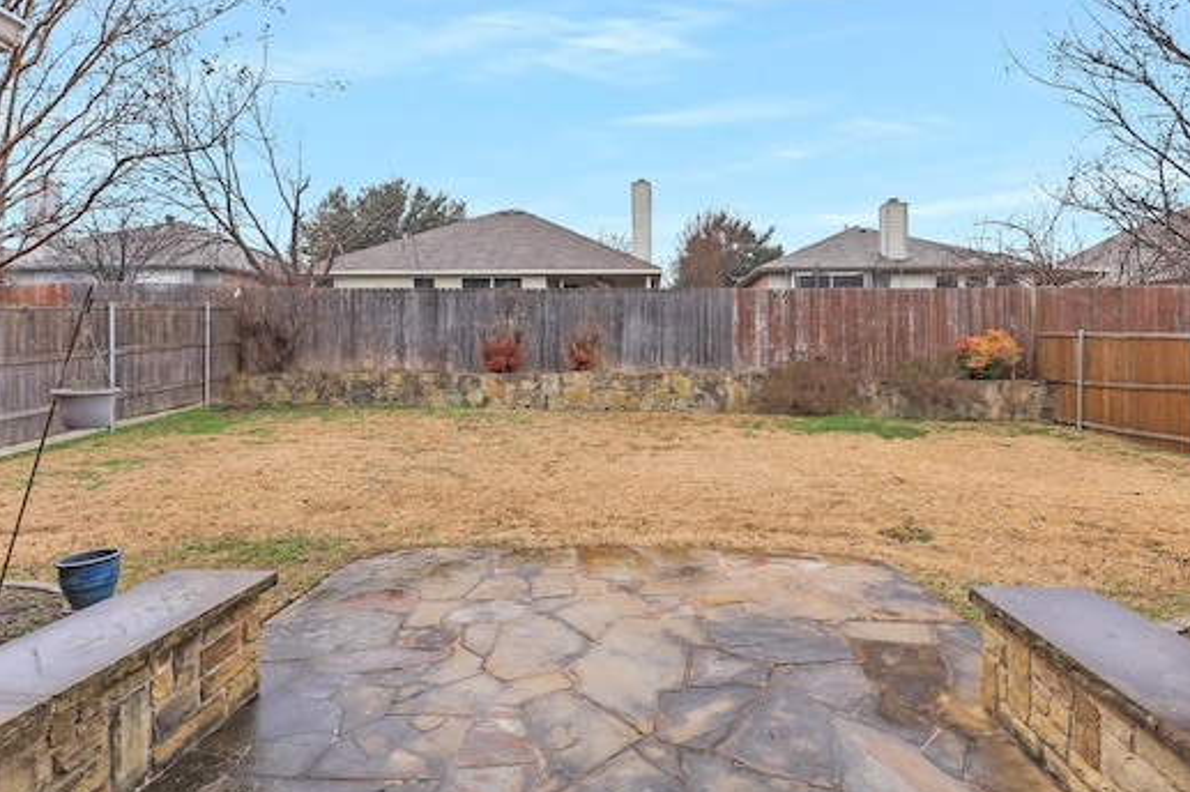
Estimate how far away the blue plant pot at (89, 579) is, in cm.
312.1
